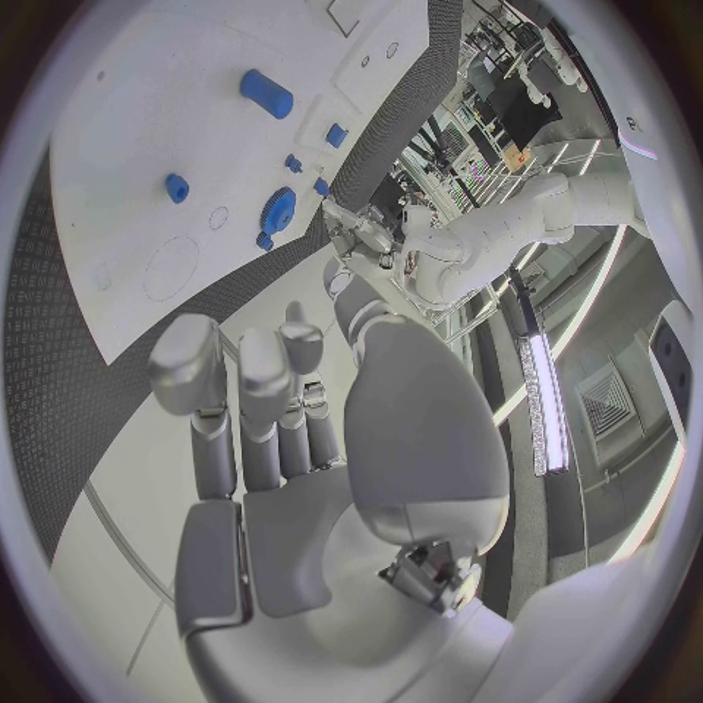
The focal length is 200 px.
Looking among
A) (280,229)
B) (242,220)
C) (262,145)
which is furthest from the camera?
(280,229)

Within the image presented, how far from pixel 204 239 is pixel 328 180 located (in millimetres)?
249

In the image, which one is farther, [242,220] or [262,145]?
[242,220]

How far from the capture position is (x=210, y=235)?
0.549ft

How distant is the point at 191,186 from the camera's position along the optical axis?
108 millimetres

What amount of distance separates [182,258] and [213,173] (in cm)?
7.5

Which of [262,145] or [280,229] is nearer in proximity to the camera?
[262,145]

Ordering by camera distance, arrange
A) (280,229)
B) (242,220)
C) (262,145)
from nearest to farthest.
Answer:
(262,145) < (242,220) < (280,229)

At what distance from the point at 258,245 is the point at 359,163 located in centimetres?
27.4

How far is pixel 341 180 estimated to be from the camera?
365mm

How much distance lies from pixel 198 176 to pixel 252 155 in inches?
2.28

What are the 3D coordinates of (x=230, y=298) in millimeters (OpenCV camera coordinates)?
(-199, -74, 309)

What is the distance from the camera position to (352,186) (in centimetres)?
43.1

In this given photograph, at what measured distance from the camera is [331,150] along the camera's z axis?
238 mm

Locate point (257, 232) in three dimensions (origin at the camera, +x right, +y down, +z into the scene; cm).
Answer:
(-12.4, -13.5, 24.6)

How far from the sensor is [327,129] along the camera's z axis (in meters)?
0.189

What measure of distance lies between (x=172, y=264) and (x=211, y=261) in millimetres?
61

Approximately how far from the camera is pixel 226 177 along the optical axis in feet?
0.442

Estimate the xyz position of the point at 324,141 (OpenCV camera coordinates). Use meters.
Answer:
(-0.026, -0.220, 0.204)

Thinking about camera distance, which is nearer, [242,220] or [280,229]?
[242,220]

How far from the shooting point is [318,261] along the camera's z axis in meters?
0.666

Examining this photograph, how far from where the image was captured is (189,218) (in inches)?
5.07
